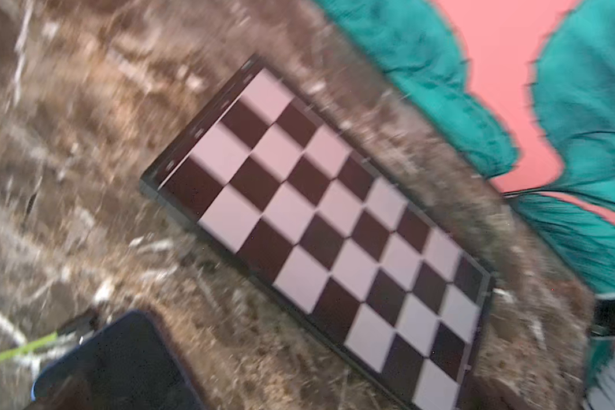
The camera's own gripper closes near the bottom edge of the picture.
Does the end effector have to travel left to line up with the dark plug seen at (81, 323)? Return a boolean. True
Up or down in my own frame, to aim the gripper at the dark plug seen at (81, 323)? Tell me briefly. Shift down.
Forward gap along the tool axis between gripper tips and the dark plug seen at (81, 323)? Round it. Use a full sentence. The forward offset of the dark plug seen at (81, 323) from the gripper's fingertips along the approach axis is 0.11 metres.
